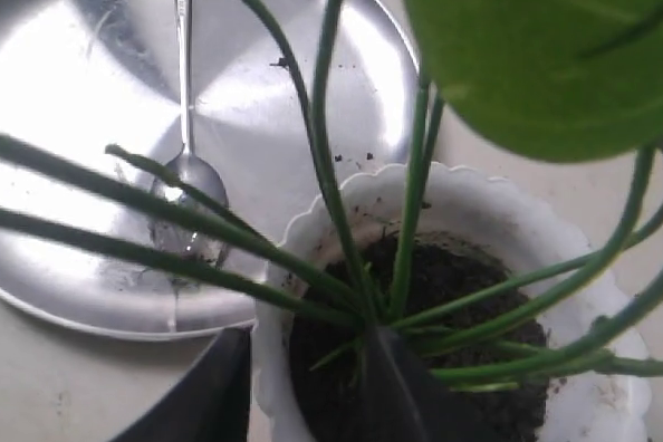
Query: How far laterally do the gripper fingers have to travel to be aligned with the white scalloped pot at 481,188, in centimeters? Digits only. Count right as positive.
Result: +6.2
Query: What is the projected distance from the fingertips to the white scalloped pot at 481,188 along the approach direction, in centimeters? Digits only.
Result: 8.6
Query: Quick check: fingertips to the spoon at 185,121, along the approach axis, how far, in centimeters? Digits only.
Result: 19.7
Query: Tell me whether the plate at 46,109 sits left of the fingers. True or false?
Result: true
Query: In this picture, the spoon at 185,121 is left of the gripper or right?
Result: left
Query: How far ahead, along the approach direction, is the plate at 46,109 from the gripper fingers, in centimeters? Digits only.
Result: 19.4
